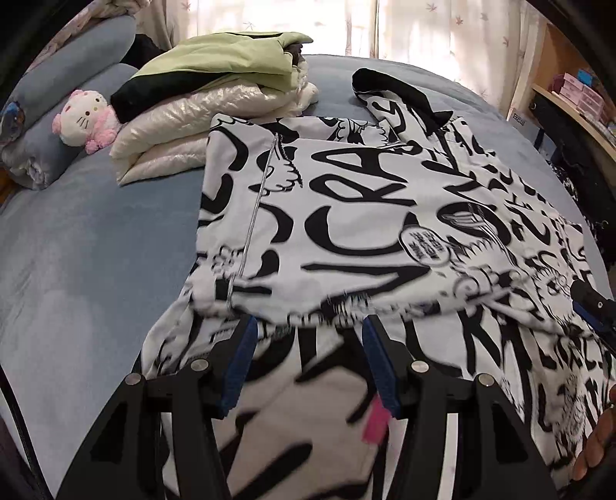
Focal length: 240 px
Of the surface at (413,384) and the printed jacket seen at (366,215), which has the smaller depth? Reply in plain English.
Between the surface at (413,384) and the printed jacket seen at (366,215), the one that comes first in depth is the surface at (413,384).
Distance of the surface at (328,430) from the lens? Reply in plain English.
The depth of the surface at (328,430) is 4.8 inches.
Which is the far one, the surface at (154,124) or the surface at (271,270)? Reply in plain English.
In terms of distance to the camera, between the surface at (154,124) and the surface at (271,270) the larger belongs to the surface at (154,124).
